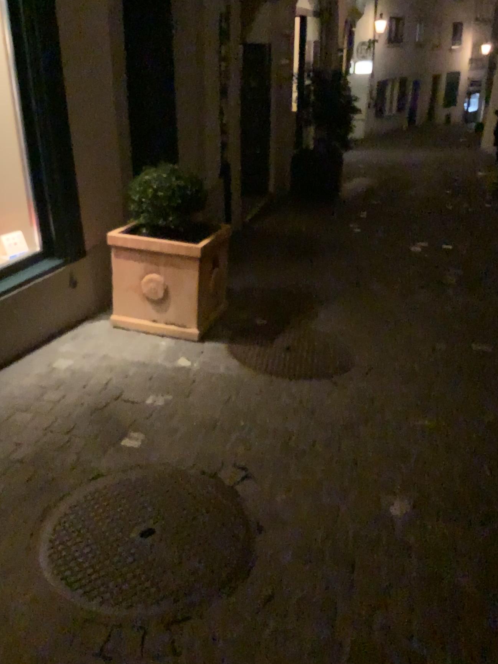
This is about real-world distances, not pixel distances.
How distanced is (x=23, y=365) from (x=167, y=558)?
1546 millimetres

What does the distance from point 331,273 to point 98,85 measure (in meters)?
2.18

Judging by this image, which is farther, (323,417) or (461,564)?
(323,417)

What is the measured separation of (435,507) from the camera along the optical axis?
7.21ft

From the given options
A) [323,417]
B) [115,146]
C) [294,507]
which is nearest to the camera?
[294,507]

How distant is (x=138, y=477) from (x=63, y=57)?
90.4 inches

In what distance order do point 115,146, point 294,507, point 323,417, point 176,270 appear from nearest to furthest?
point 294,507 → point 323,417 → point 176,270 → point 115,146

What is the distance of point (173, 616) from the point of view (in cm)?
173

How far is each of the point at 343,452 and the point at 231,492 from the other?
1.72 ft

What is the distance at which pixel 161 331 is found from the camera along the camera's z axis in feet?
11.4

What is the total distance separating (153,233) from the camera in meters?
3.36

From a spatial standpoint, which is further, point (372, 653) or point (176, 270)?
point (176, 270)

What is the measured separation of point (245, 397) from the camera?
290 cm

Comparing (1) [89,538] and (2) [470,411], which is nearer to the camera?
(1) [89,538]

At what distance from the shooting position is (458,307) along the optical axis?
4.21 meters

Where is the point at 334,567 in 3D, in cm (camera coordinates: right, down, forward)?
(26, 72, 191)

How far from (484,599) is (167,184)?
248 cm

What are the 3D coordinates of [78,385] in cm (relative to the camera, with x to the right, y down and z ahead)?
(-81, 25, 292)

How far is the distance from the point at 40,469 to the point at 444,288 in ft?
10.8

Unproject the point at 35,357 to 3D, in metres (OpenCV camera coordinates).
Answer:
(-1.11, 0.13, 3.19)

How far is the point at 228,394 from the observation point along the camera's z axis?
2919 millimetres

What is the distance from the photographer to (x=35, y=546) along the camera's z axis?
6.39ft

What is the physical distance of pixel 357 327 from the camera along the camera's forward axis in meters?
3.78
